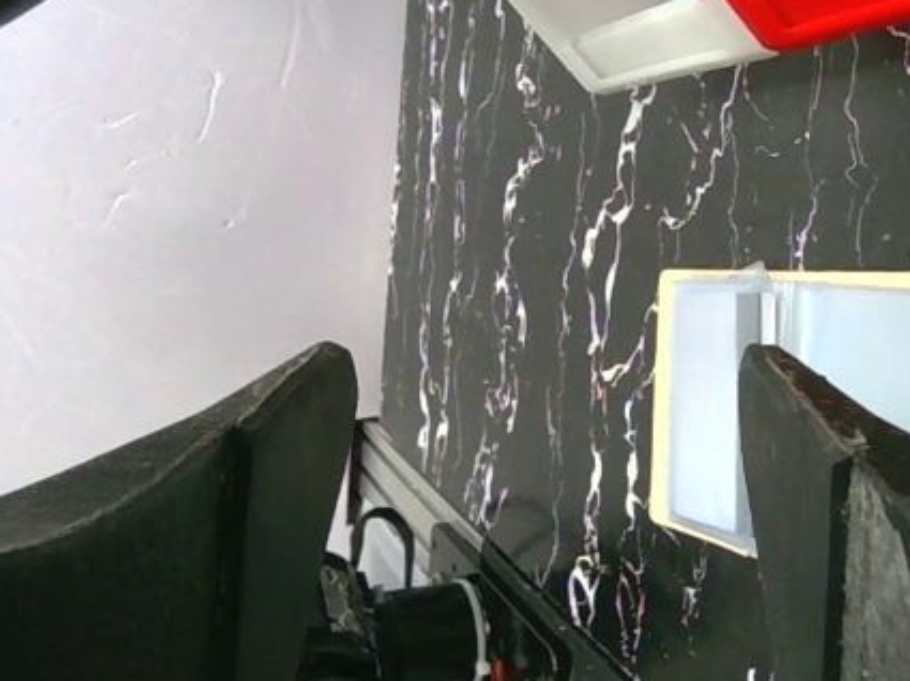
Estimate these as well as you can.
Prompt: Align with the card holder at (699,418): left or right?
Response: Right

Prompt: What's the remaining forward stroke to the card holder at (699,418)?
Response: 3.8 inches

